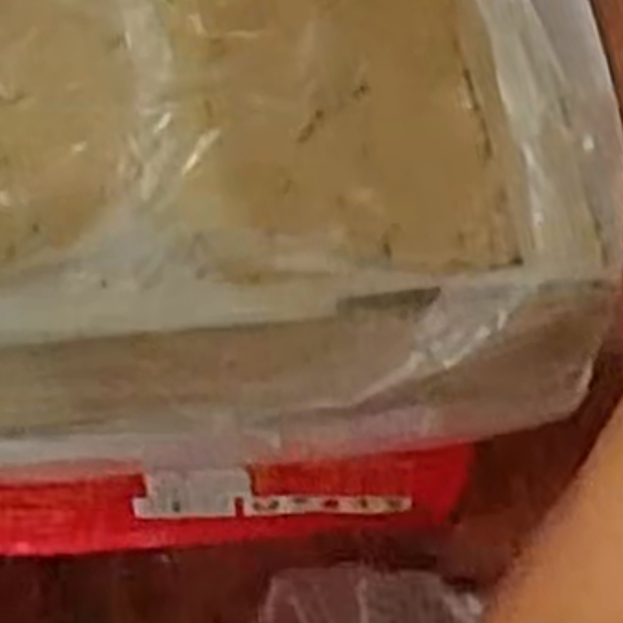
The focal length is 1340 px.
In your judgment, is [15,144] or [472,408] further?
[15,144]

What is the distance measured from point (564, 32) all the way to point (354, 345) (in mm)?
137

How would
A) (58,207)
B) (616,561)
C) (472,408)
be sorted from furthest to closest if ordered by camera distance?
1. (58,207)
2. (472,408)
3. (616,561)

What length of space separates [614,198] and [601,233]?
1.3 centimetres

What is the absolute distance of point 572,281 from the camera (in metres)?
0.42

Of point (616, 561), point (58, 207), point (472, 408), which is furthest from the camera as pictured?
point (58, 207)

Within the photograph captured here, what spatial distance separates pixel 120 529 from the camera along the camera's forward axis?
0.53 metres

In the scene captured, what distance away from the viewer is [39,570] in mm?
529

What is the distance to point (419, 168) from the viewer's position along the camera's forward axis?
0.53 metres

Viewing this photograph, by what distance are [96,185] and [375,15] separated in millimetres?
140

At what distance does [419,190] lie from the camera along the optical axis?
1.713 feet

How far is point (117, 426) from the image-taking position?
427 millimetres

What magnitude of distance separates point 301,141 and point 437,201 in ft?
0.20

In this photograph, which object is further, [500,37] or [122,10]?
[122,10]

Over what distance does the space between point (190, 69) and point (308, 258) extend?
103 millimetres

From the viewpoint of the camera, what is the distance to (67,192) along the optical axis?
517mm

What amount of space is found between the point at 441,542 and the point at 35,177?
0.710ft

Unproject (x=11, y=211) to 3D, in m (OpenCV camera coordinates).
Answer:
(-0.115, -0.038, 0.508)

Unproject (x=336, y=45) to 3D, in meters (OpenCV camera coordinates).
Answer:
(0.011, -0.111, 0.555)

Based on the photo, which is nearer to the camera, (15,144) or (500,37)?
(500,37)

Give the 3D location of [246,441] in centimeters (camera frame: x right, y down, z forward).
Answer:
(-2.1, 4.1, 43.3)

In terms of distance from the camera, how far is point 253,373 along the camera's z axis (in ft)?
1.38

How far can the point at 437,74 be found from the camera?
55.2 cm
